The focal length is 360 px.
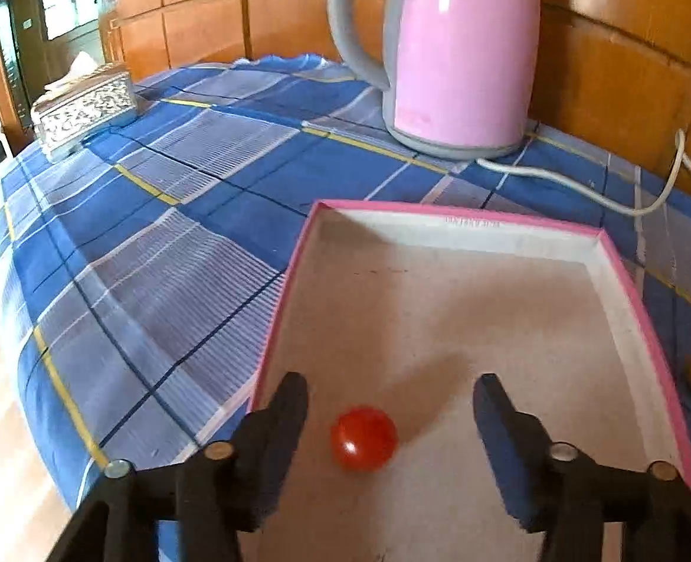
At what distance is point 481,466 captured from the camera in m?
0.132

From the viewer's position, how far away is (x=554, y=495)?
5.6 cm

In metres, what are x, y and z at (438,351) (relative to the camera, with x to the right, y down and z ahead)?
(0.046, 0.035, 0.173)

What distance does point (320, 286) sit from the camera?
0.203m

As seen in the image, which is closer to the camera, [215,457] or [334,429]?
[215,457]

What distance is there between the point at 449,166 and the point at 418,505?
10.43 inches

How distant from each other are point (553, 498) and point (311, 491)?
102 mm

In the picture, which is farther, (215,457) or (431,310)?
(431,310)

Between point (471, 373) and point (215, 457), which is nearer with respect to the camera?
point (215, 457)

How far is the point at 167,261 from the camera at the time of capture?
0.231 m

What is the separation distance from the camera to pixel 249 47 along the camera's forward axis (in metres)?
0.625

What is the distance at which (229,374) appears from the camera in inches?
6.71

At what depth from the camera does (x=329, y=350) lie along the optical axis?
0.577 feet

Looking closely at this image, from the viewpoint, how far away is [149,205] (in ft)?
0.936

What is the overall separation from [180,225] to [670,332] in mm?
370

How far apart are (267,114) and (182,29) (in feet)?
2.063

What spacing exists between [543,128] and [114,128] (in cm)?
60.9

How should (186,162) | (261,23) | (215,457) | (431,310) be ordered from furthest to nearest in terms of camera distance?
(261,23) → (186,162) → (431,310) → (215,457)

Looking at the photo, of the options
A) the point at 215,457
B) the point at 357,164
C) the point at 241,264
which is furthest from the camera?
the point at 357,164

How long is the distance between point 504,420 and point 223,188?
281mm

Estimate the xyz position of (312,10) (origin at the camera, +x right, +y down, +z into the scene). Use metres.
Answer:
(-0.072, -0.463, 0.498)

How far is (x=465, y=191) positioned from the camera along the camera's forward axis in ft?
0.882

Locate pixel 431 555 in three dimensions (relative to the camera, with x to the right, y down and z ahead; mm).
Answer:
(30, 107, 108)
